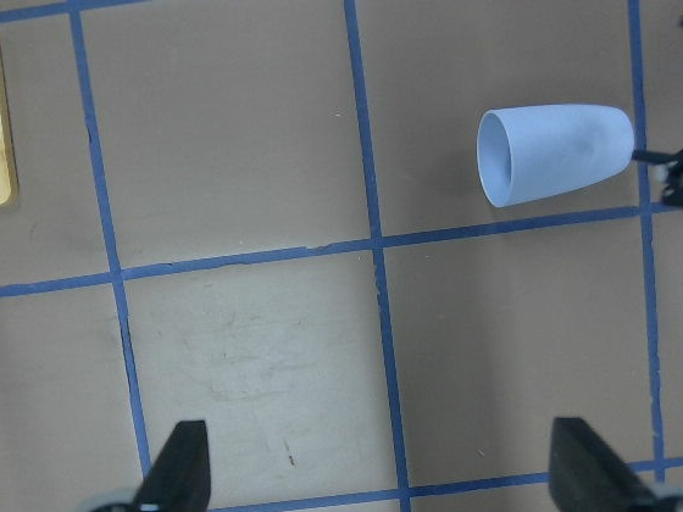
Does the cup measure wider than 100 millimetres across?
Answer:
Nope
